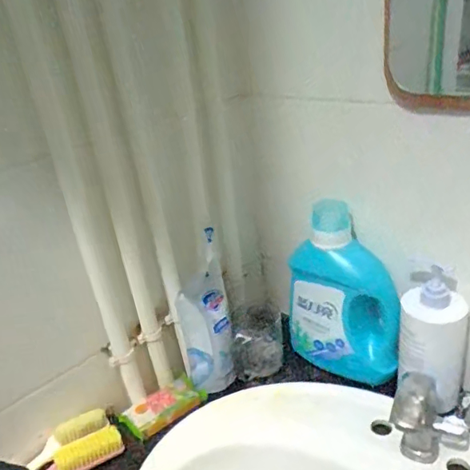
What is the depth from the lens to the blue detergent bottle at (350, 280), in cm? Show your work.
Opposite edges: (341, 200), (345, 377)
Real span parallel to the image plane ≈ 26.5 cm
Apparent span = sqrt((345 - 341)^2 + (377 - 200)^2) = 177 px
Focal length ≈ 490 px
Distance from the camera = focal length * real span / apparent span = 490 * 26.5 / 177 = 73.4 cm
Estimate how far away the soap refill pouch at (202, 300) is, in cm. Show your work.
Opposite edges: (203, 231), (233, 382)
Real span parallel to the image plane ≈ 23.1 cm
Apparent span = sqrt((233 - 203)^2 + (382 - 231)^2) = 154 px
Distance from the camera = focal length * real span / apparent span = 490 * 23.1 / 154 = 73.5 cm
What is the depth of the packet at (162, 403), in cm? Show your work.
Opposite edges: (128, 429), (194, 387)
Real span parallel to the image plane ≈ 11.5 cm
Apparent span = sqrt((194 - 128)^2 + (429 - 387)^2) = 78 px
Distance from the camera = focal length * real span / apparent span = 490 * 11.5 / 78 = 72.2 cm
